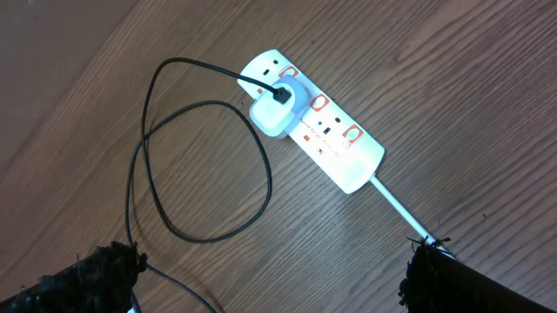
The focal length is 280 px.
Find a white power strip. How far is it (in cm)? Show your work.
Location: (327, 134)
Edge pixels: (245, 67), (435, 241)
Size in the image = sqrt((435 - 245)^2 + (241 - 67)^2) = 258 px
Real size ≈ 30.0 cm
Depth = focal length * real size / size in the image = 280 * 30.0 / 258 = 32.6 cm
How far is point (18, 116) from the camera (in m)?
0.490
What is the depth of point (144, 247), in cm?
42.8
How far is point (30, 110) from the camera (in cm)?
49.4
